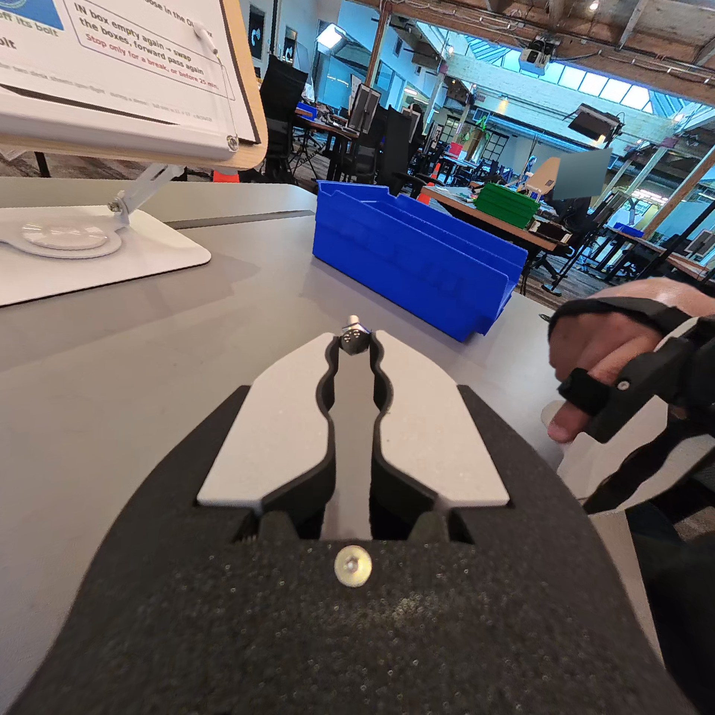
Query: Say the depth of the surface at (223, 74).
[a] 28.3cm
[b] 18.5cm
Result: a
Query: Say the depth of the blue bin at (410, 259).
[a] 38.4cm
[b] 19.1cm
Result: a
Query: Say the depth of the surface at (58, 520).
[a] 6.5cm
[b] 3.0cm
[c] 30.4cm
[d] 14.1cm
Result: d
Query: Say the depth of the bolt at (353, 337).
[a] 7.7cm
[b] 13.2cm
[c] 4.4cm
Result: b
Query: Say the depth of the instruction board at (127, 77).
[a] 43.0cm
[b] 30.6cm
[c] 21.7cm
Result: c
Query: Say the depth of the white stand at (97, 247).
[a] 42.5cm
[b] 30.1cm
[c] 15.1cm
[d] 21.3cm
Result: b
